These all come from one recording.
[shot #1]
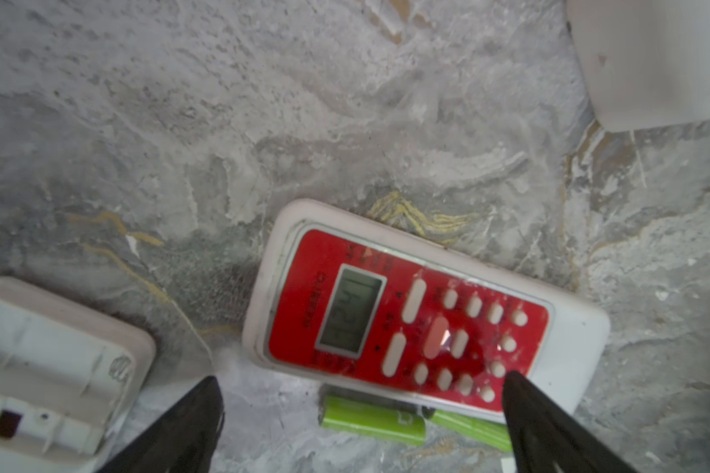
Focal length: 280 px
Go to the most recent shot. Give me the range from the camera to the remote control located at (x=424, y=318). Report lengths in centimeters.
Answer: 9.6cm
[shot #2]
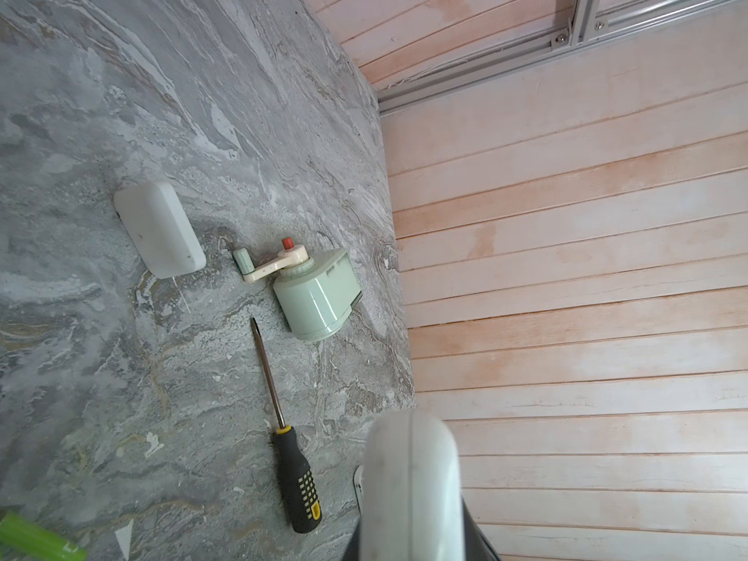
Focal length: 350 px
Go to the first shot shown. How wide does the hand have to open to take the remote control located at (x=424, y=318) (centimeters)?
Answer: 5.3cm
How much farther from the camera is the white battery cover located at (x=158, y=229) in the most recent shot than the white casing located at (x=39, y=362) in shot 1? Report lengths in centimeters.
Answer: 12.0cm
